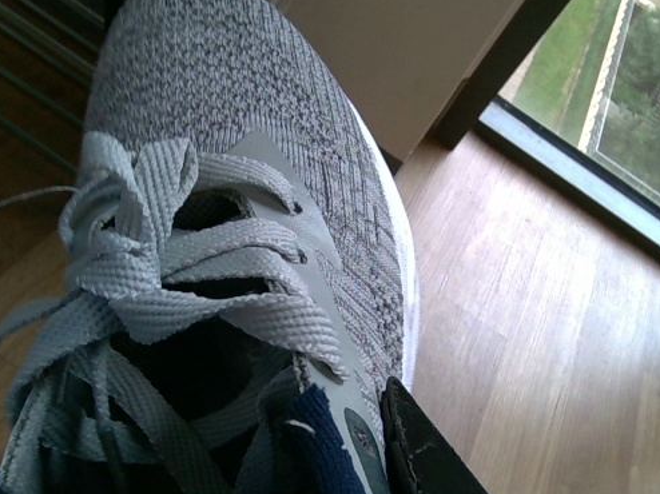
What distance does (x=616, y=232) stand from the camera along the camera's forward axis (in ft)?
3.480

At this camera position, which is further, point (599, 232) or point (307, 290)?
point (599, 232)

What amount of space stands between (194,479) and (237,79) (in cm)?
10.0

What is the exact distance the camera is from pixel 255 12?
0.158 metres

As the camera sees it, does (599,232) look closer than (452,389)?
No

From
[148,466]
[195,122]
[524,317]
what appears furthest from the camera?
[524,317]

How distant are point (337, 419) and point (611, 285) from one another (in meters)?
1.027

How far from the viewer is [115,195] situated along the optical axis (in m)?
0.088

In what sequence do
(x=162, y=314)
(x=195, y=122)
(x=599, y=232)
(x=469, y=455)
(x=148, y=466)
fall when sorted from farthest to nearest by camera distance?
(x=599, y=232), (x=469, y=455), (x=195, y=122), (x=148, y=466), (x=162, y=314)

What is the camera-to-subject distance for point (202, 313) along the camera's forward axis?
0.076m

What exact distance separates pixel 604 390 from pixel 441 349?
292 mm

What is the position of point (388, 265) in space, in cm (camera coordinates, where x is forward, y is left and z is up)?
(12.6, -1.4, -0.4)

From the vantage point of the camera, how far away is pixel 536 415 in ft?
2.461

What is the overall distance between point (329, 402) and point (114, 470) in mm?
47

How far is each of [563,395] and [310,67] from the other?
2.545 ft

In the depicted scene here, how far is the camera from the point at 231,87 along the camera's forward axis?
0.465 ft

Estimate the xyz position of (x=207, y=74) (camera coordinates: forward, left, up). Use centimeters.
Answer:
(14.3, 3.2, 4.6)

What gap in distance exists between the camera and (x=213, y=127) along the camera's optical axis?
0.439ft

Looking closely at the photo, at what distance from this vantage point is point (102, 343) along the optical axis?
0.091 meters

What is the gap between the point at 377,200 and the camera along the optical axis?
136 millimetres

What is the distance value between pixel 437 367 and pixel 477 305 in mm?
140

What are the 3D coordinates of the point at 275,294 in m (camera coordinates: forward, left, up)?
(0.080, 0.008, -0.007)

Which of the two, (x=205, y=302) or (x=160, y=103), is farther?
(x=160, y=103)
